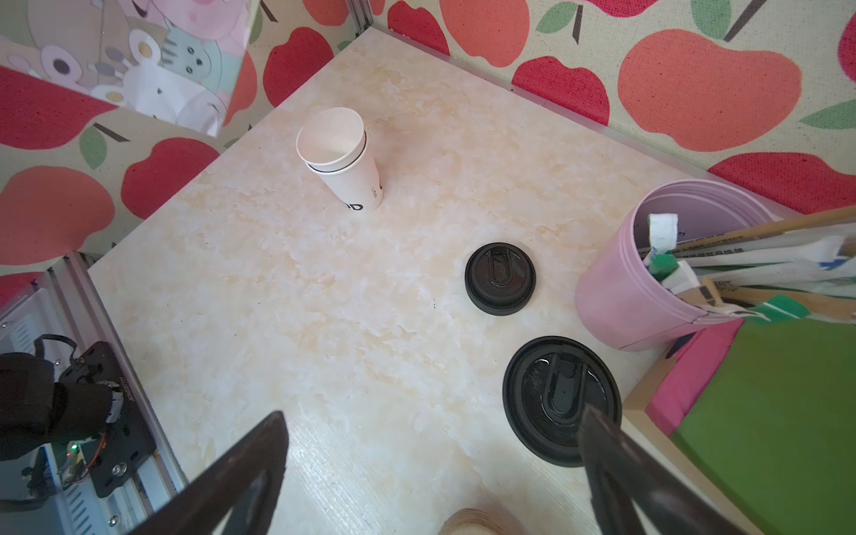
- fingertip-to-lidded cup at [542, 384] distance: 17 centimeters
